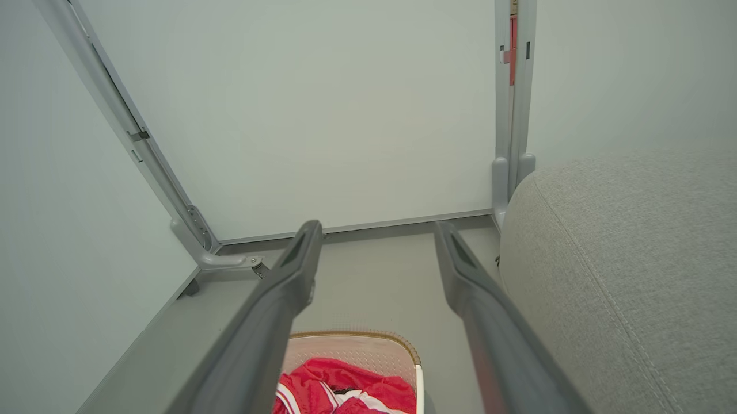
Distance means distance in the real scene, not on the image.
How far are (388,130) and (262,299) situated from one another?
2.296 feet

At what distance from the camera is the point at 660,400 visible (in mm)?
185

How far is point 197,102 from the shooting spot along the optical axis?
0.746 m

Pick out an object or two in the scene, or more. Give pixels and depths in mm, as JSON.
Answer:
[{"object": "clothing", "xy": [345, 388], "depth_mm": 492}]

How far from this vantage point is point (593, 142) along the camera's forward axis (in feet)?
2.255

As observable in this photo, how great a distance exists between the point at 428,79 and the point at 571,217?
0.458 m

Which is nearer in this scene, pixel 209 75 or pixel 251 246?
pixel 209 75

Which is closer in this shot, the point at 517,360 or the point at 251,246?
the point at 517,360

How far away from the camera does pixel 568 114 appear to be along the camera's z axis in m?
0.662

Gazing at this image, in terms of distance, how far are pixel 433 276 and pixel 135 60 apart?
958 millimetres

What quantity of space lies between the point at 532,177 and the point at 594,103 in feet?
1.208

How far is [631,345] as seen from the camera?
0.717ft

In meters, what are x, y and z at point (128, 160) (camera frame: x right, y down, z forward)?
(-0.612, -0.118, 0.703)

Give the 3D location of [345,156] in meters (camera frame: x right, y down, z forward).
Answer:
(-0.061, -0.138, 0.784)

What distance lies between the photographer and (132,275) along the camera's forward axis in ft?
2.243

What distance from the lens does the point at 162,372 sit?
0.687 m

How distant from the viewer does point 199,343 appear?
740mm

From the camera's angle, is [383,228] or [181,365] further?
[383,228]
